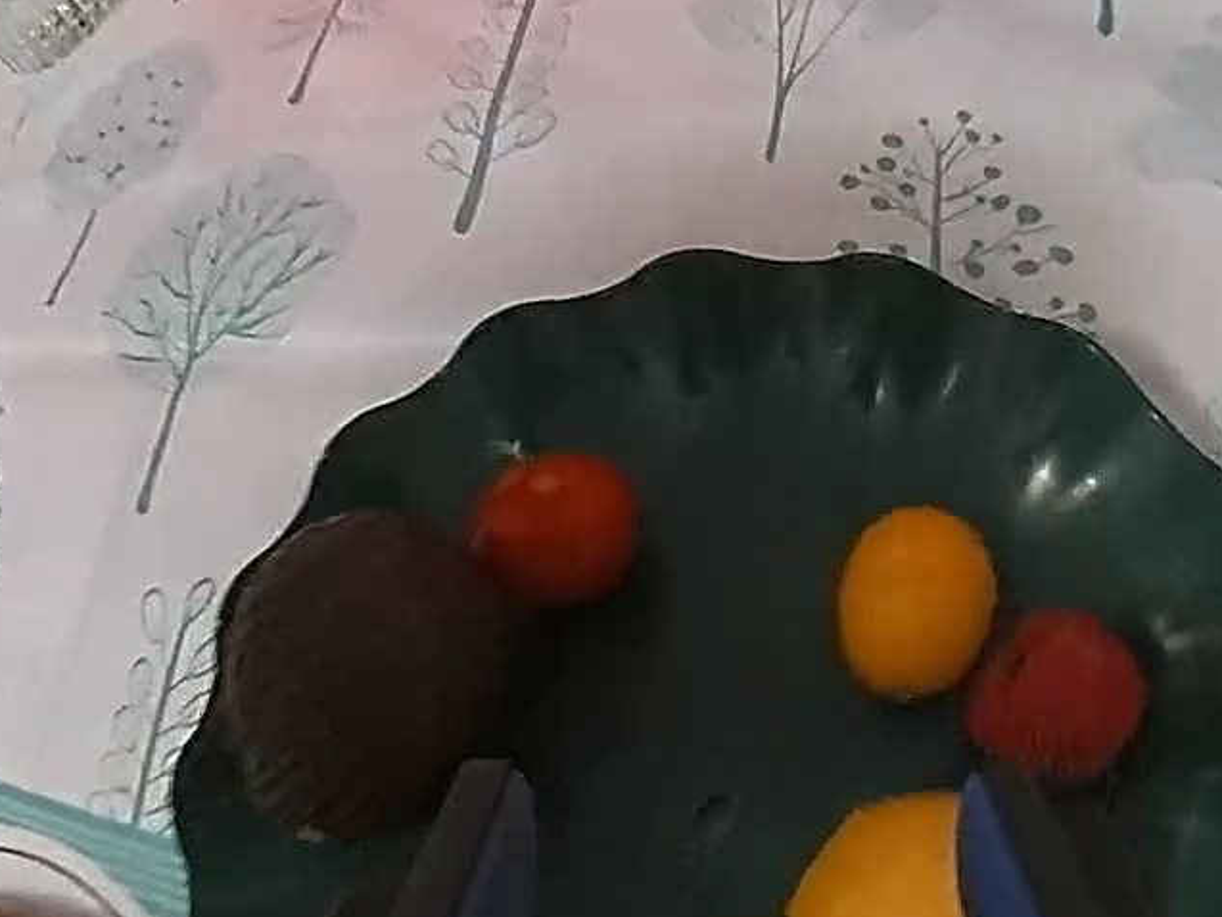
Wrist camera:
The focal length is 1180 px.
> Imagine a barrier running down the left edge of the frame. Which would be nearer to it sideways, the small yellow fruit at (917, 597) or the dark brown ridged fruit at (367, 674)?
the dark brown ridged fruit
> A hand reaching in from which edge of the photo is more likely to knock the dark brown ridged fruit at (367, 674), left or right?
left
